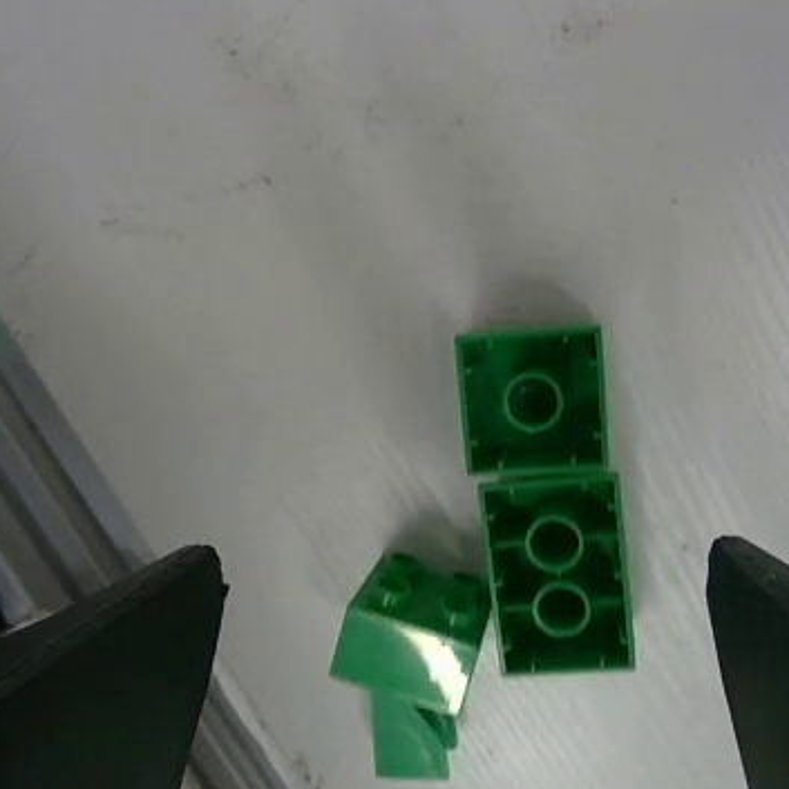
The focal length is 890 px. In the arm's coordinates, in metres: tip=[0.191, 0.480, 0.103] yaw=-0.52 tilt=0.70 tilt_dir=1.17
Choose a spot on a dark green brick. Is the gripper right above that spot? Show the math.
Dark green brick: at (530, 383)
Going straight down, the gripper lands at: (491, 494)
Offset right in the image ~ 0.009 m
Offset up in the image ~ 0.025 m
Image right, in the arm's axes = (cos(yaw), sin(yaw)) = (cos(-0.52), sin(-0.52)) = (0.868, -0.497)
Image up, in the arm's axes = (-sin(yaw), cos(yaw)) = (0.497, 0.868)
Move = offset right * image right + offset up * image up = 0.009 * (0.868, -0.497) + 0.025 * (0.497, 0.868) = (0.020, 0.017) m
Goal = tip + move = (0.191, 0.480) + (0.020, 0.017) = (0.211, 0.497) m
Distance to move = sqrt(0.020**2 + 0.017**2) = 0.026 m
Lined up (within 0.02 m)? 0.026 >= 0.02, so no
